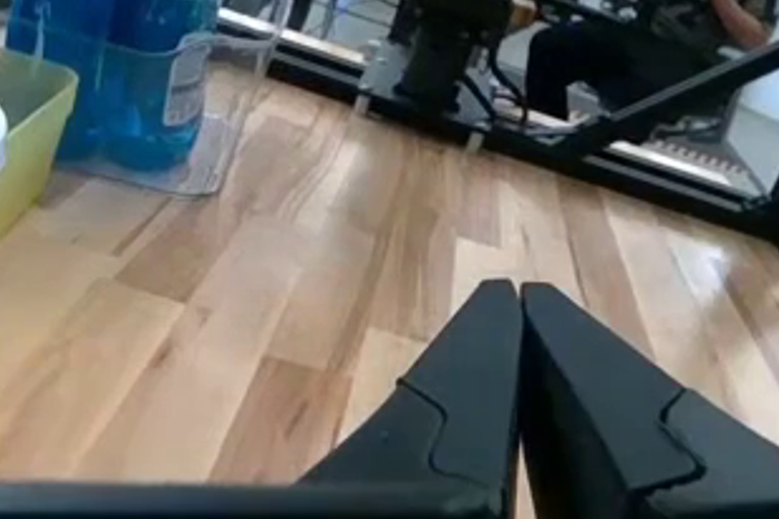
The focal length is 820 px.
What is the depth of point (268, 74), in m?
0.661
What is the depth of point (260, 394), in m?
0.325
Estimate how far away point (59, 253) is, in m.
0.364
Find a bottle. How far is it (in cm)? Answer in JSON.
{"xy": [155, 112], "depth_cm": 48.6}
